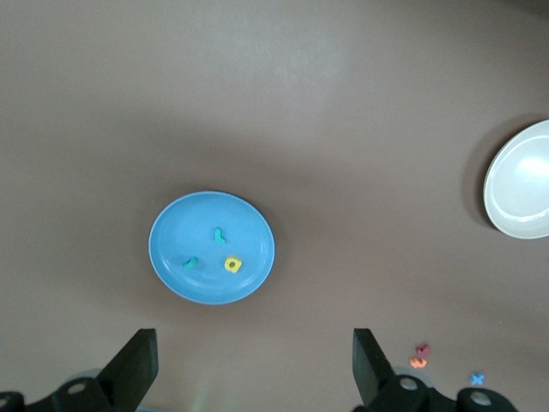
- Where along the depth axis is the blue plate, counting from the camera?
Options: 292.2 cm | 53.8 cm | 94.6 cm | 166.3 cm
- 53.8 cm
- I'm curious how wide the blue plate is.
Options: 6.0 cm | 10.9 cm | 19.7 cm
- 19.7 cm
